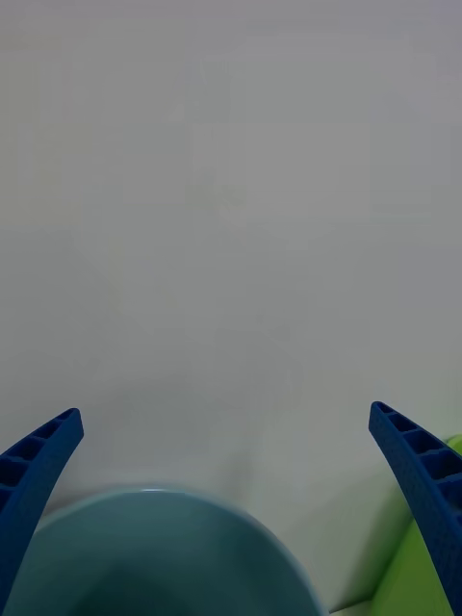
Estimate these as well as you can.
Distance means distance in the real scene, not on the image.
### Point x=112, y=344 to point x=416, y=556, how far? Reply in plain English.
A string stretched from point x=112, y=344 to point x=416, y=556 would measure 31.4cm.

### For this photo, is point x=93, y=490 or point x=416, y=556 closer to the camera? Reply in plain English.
In the depth comparison of point x=93, y=490 and point x=416, y=556, the closer one is point x=93, y=490.

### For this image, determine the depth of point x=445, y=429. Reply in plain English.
Along the camera's viewing axis, point x=445, y=429 is 31.0cm out.

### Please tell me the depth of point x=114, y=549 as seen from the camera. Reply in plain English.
Point x=114, y=549 sits 21.9cm from the camera.

